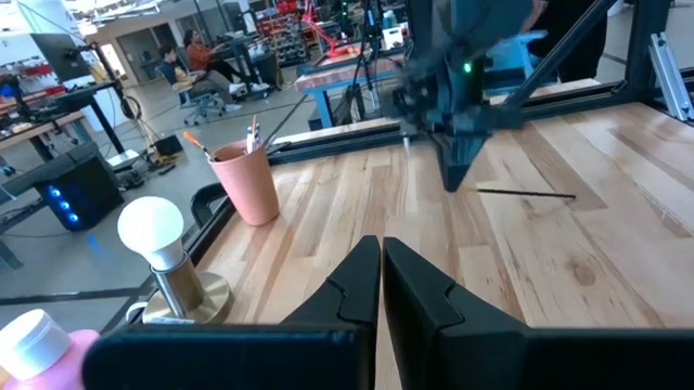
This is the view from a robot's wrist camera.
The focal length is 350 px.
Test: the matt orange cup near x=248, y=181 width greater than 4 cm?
Yes.

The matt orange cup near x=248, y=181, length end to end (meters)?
0.137 m.

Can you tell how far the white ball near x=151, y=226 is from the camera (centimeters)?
33.8 cm.

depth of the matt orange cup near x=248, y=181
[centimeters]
51.9 cm.

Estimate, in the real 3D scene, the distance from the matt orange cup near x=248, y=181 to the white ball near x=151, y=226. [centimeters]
19.3 cm.

